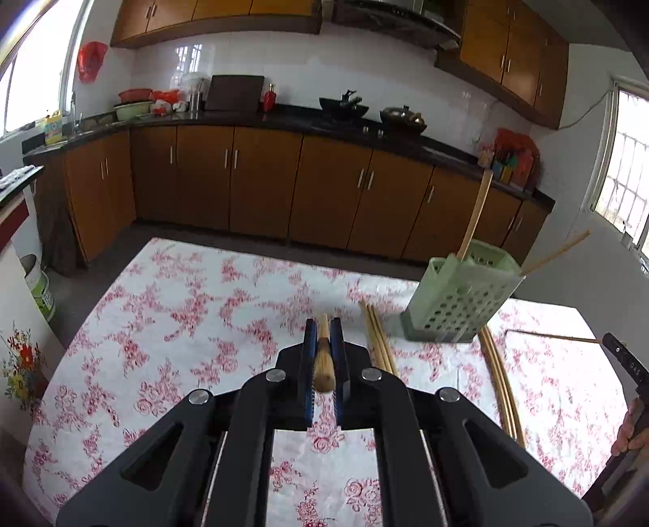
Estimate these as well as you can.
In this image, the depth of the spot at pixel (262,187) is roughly 133 cm.
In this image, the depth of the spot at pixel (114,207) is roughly 112 cm.
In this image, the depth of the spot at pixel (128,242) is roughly 124 cm.
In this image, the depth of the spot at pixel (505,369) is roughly 29 cm.
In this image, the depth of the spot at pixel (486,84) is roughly 115 cm.
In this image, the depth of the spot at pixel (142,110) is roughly 122 cm.
